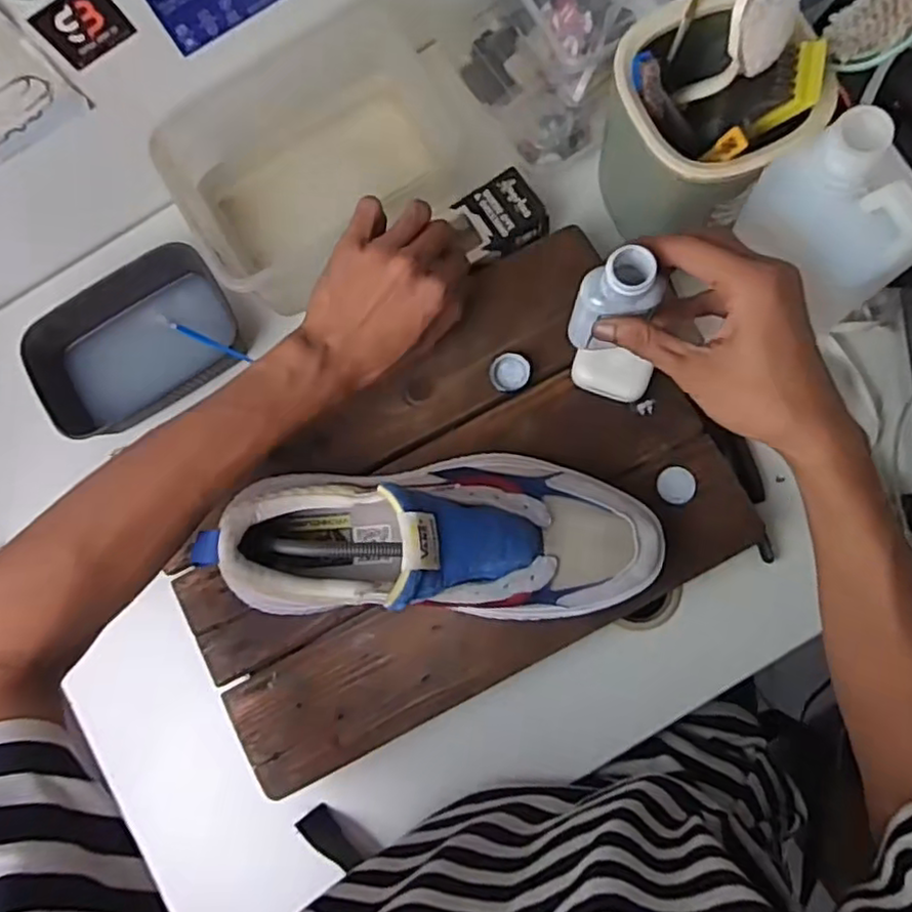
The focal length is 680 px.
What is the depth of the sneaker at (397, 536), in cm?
43.7
